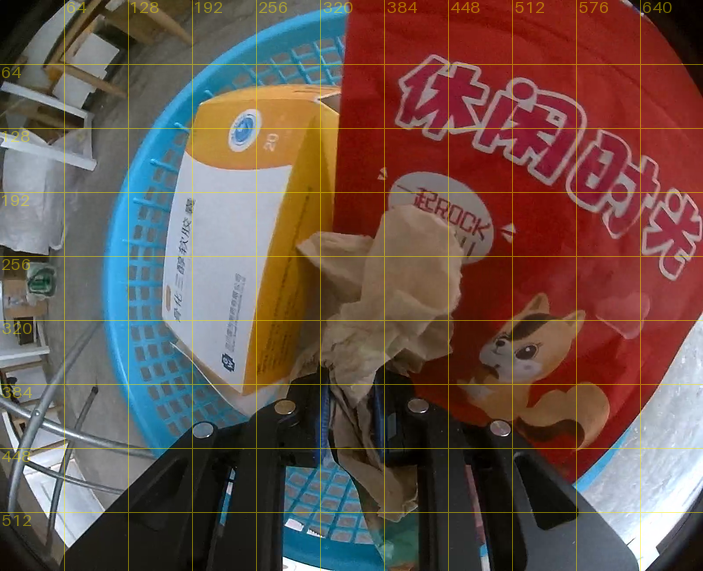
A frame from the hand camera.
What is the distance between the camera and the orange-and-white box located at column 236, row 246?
79 millimeters
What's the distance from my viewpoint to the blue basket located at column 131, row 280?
108 millimeters
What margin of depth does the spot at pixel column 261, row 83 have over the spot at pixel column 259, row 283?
23 millimeters
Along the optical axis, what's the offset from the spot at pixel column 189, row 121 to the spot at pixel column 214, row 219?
-20 millimeters
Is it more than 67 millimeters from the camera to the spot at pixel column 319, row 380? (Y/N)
Y
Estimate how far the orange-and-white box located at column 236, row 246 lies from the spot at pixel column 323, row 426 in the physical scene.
60 millimeters
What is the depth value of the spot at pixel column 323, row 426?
71 millimeters
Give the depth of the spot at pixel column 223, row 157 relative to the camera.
74 millimeters
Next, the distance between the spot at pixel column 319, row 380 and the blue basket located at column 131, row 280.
111 millimeters
